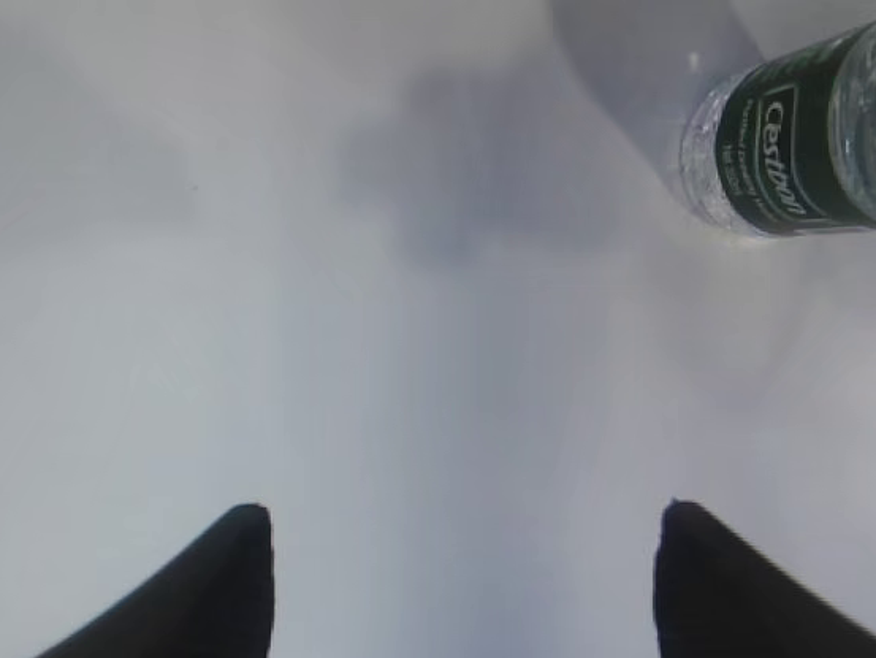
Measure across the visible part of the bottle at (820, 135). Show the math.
Actual size ~ 5.4 cm
Edges: (816, 44), (826, 230)
Apparent size = sqrt((826 - 816)**2 + (230 - 44)**2) = 186 px
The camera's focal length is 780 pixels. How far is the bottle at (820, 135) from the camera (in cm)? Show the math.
Distance = focal length * actual size / apparent size = 780 * 5.4 / 186 = 22.6 cm
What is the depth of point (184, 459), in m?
0.256
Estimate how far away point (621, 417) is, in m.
0.293
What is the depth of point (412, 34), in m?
0.260
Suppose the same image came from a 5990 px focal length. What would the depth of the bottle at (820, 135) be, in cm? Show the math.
Distance = focal length * actual size / apparent size = 5990 * 5.4 / 186 = 173.9 cm
